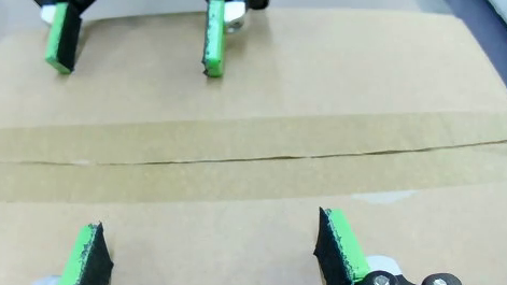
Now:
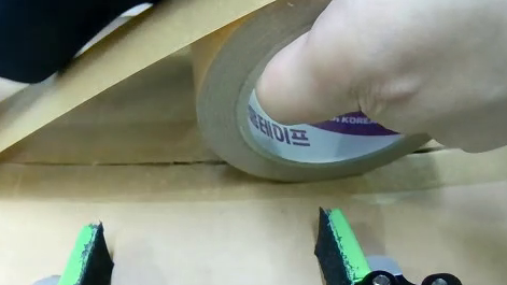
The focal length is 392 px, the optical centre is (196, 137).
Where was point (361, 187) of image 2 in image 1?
[362, 182]
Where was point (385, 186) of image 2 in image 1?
[387, 181]
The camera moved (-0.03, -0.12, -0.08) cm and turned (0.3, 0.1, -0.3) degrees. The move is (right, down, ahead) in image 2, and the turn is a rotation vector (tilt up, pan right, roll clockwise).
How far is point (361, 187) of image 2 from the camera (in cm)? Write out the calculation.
Match in image 1: (362, 182)
Lens distortion: too large to triangulate
Estimated depth ≈ 16.3 cm
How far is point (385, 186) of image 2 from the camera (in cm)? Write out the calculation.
Match in image 1: (387, 181)
Lens distortion: too large to triangulate
Estimated depth ≈ 16.1 cm
